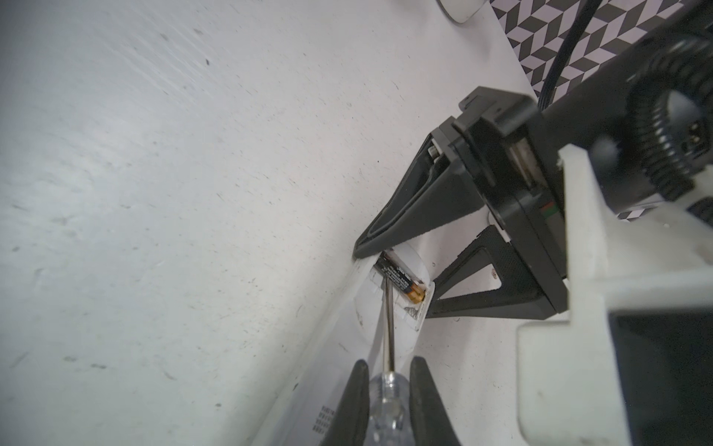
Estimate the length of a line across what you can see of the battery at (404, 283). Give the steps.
Real size ≈ 3.9 cm
Edge pixels: (378, 257), (421, 300)
Size in pixels = sqrt((421 - 378)^2 + (300 - 257)^2) = 61 px
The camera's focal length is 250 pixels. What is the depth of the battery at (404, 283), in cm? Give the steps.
Distance = focal length * real size / size in pixels = 250 * 3.9 / 61 = 16.0 cm
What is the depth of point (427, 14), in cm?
25.7
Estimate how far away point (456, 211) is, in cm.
10.9
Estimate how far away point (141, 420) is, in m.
0.09
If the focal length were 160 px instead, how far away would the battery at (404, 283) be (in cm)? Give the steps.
Distance = focal length * real size / size in pixels = 160 * 3.9 / 61 = 10.2 cm
